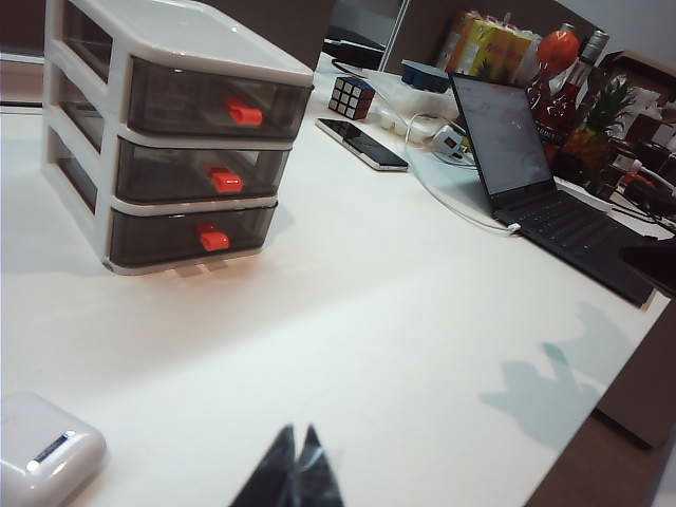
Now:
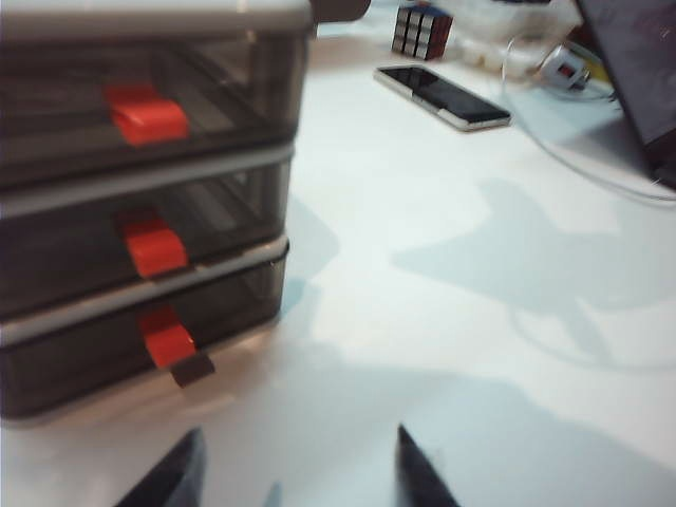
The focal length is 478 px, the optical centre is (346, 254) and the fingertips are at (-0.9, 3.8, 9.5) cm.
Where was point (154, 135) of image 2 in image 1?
[248, 121]
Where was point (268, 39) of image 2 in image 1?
[286, 88]
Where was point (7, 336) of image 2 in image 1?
[147, 210]
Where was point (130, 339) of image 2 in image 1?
[191, 235]
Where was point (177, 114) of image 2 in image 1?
[259, 114]
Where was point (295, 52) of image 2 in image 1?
[301, 97]
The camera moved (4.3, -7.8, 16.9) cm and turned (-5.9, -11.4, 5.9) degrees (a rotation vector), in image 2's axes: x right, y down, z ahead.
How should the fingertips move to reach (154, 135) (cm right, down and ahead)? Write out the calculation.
Match in image 1: (248, 121)
Lens distortion: small
Corrected for the turn = (248, 121) rotated by (5.9, 11.4, -5.9) degrees = (327, 76)
Shift in x = 327 - 154 = 173 px
Pixels from centre = 327 - 346 = -19 px
Depth = (focal length · move right - pixels from centre · move ahead) / shift = (478 · 4.3 - (-19) · 16.9) / 173 = (2055.4 - (-321.1)) / 173 = 2376.5 / 173 = 13.7 cm
Right of the camera = (x - centre x) · depth / focal length = (154 - 346) · 13.7 / 478 = -5.5 cm
Down from the camera = (y - centre y) · depth / focal length = (135 - 254) · 13.7 / 478 = -3.4 cm
From the fingertips = (right, down, depth) - fingertips = (-5.5, -3.4, 13.7) - (-0.9, 3.8, 9.5) = (-4.6, -7.2, 4.2) cm
Is that point where the fingertips would close? no
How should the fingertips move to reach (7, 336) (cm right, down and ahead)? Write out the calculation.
Match in image 1: (147, 210)
Lens distortion: small
Corrected for the turn = (147, 210) rotated by (5.9, 11.4, -5.9) degrees = (244, 179)
Shift in x = 244 - 7 = 237 px
Pixels from centre = 244 - 346 = -102 px
Depth = (focal length · move right - pixels from centre · move ahead) / shift = (478 · 4.3 - (-102) · 16.9) / 237 = (2055.4 - (-1723.8)) / 237 = 3779.2 / 237 = 15.9 cm
Right of the camera = (x - centre x) · depth / focal length = (7 - 346) · 15.9 / 478 = -11.3 cm
Down from the camera = (y - centre y) · depth / focal length = (336 - 254) · 15.9 / 478 = 2.7 cm
From the fingertips = (right, down, depth) - fingertips = (-11.3, 2.7, 15.9) - (-0.9, 3.8, 9.5) = (-10.4, -1.1, 6.4) cm
Is that point where the fingertips would close? no
